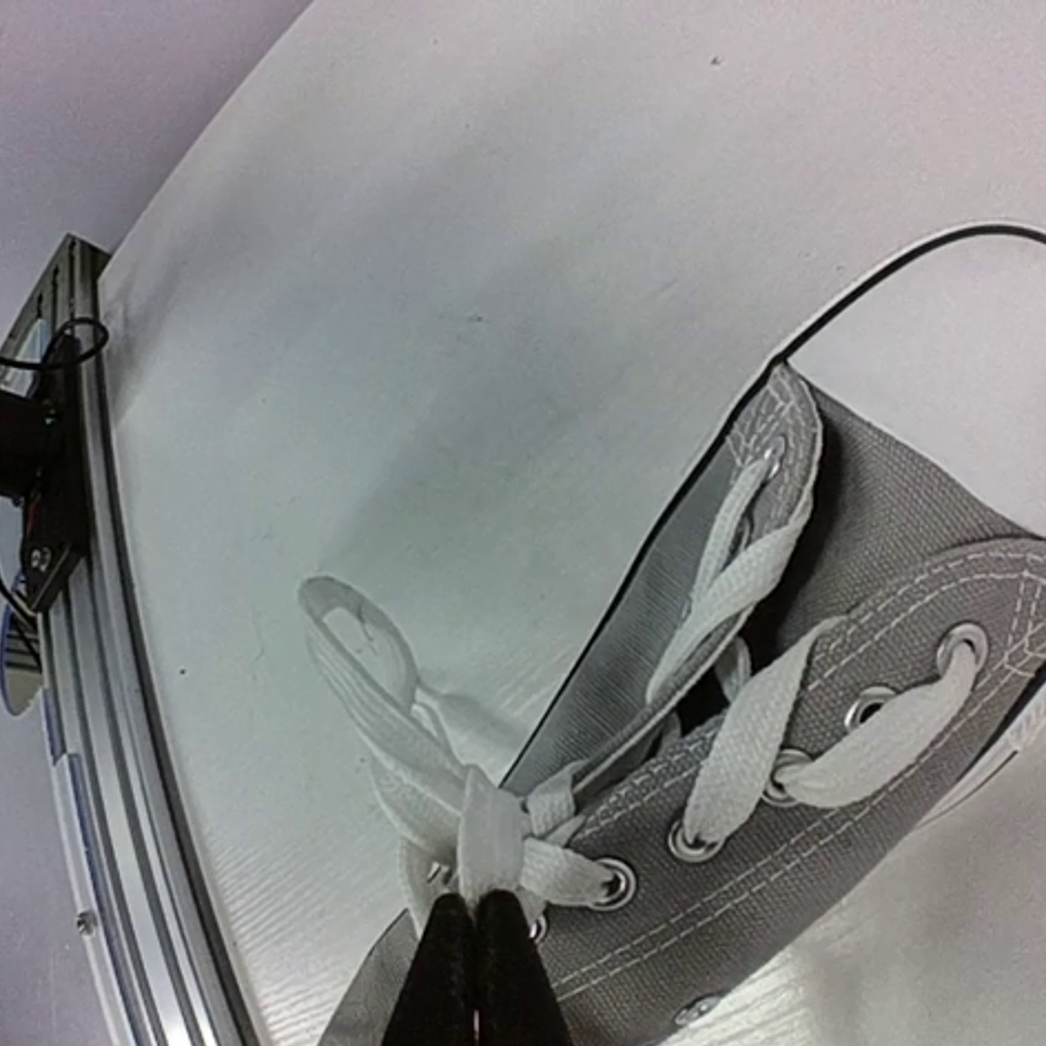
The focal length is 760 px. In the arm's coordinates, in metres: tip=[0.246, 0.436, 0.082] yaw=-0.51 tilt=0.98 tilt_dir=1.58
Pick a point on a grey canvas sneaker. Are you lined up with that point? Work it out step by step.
Grey canvas sneaker: pixel (891, 563)
Where the gripper would land, going straight down: (557, 901)
Error right in the picture ≈ 0.052 m
Error up in the picture ≈ 0.046 m
Picture right, in the arm's axes = (cos(yaw), sin(yaw)) = (cos(-0.51), sin(-0.51)) = (0.873, -0.488)
Picture up, in the arm's axes = (-sin(yaw), cos(yaw)) = (0.488, 0.873)
Move = error right * picture right + error up * picture up = 0.052 * (0.873, -0.488) + 0.046 * (0.488, 0.873) = (0.068, 0.015) m
New position = tip + move = (0.246, 0.436) + (0.068, 0.015) = (0.314, 0.451) m
Length of the move = sqrt(0.068^2 + 0.015^2) = 0.070 m
Lined up (within 0.02 m)? 0.070 >= 0.02, so no
